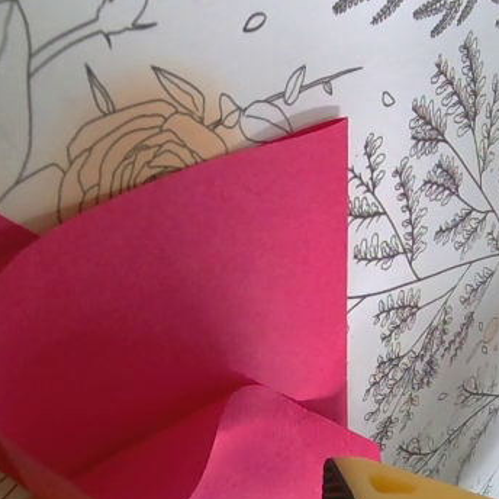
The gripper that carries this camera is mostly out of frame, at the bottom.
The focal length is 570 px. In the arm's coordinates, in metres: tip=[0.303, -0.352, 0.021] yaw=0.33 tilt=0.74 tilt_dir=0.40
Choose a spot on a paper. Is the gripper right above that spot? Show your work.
Paper: pixel (198, 290)
Where the gripper would land: (217, 464)
Error right in the image ≈ -0.002 m
Error up in the image ≈ 0.034 m
Image right, in the arm's axes = (cos(yaw), sin(yaw)) = (cos(0.33), sin(0.33)) = (0.946, 0.324)
Image up, in the arm's axes = (-sin(yaw), cos(yaw)) = (-0.324, 0.946)
Move = error right × image right + error up × image up = -0.002 × (0.946, 0.324) + 0.034 × (-0.324, 0.946) = (-0.013, 0.032) m
New position = tip + move = (0.303, -0.352) + (-0.013, 0.032) = (0.290, -0.320) m
Distance to move = √((-0.013)² + 0.032²) = 0.035 m
Lined up (within 0.02 m)? 0.035 ≥ 0.02, so no
